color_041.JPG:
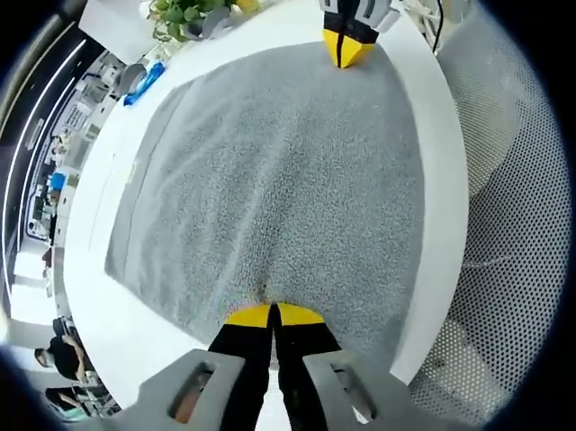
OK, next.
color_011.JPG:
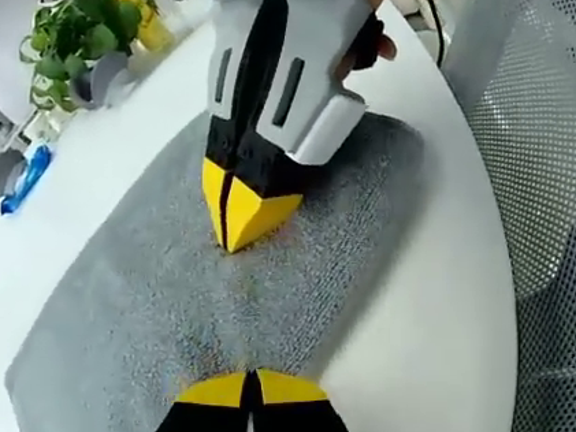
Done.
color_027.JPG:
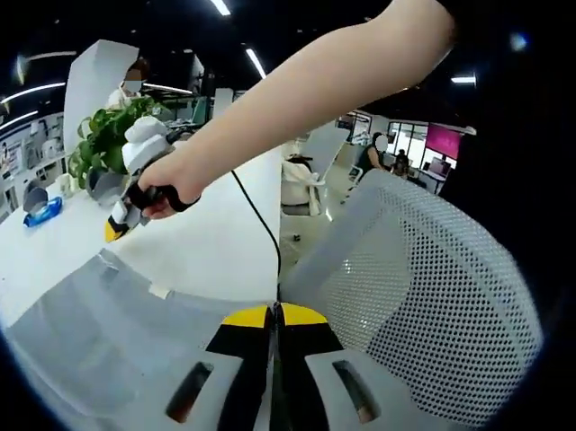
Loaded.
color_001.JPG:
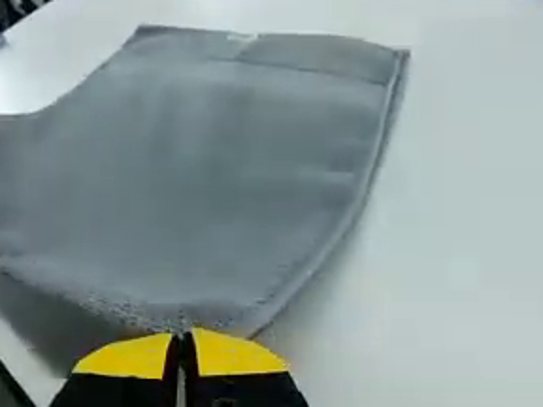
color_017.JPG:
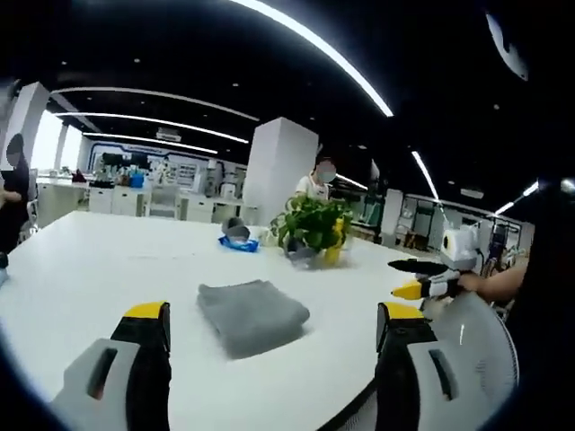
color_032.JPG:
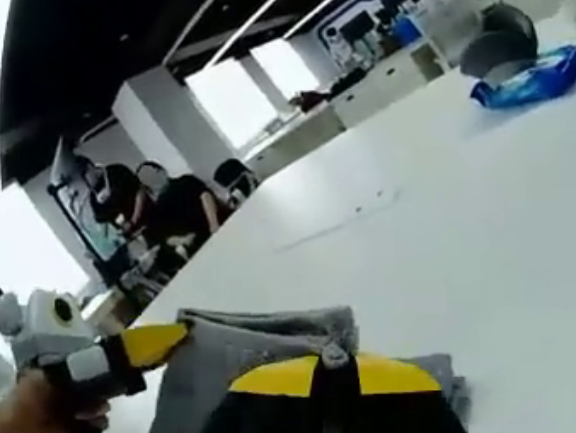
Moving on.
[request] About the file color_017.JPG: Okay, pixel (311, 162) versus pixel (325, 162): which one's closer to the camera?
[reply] Pixel (325, 162) is nearer.
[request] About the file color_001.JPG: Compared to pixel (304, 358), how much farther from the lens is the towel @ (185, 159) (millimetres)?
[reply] The towel @ (185, 159) sits 98 mm further back.
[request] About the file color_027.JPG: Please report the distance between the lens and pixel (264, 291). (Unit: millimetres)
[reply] It's about 240 mm away.
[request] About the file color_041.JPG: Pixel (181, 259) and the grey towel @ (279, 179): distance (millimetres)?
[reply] Approximately 111 mm.
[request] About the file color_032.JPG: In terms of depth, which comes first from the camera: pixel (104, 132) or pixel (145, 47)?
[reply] Pixel (145, 47) is nearer the lens.
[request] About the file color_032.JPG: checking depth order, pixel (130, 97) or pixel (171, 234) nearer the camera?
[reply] Pixel (171, 234), it seems.
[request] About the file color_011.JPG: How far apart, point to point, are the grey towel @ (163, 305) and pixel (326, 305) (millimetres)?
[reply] Roughly 88 mm in a straight line.
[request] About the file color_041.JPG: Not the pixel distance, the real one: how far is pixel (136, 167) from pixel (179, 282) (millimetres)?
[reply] roughly 214 mm
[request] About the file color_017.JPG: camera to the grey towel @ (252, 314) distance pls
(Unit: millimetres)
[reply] I'd say 312 mm.
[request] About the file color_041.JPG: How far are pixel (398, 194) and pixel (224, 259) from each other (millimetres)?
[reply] That's roughly 134 mm.
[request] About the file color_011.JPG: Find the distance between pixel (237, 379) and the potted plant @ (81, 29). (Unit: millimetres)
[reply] approx 615 mm
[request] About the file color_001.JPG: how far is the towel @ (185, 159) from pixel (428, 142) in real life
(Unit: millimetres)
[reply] ~184 mm
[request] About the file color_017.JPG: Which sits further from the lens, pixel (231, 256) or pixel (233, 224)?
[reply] It's pixel (233, 224).
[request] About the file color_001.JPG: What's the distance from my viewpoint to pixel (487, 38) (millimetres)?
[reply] About 359 mm from the camera.
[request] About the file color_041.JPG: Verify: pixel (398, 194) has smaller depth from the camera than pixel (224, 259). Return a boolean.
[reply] True
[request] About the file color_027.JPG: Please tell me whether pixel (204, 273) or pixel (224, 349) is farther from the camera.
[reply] Pixel (204, 273) is deeper.
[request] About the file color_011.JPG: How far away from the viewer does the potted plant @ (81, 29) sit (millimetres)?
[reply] The camera is 355 mm from the potted plant @ (81, 29).
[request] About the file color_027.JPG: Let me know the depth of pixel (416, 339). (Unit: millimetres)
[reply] Roughly 93 mm from the viewpoint.
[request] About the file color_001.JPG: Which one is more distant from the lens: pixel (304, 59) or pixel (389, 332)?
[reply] Pixel (304, 59) is deeper.
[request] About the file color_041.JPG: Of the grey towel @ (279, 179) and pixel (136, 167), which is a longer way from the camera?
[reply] That's pixel (136, 167).
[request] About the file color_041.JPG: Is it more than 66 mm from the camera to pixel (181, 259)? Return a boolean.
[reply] True
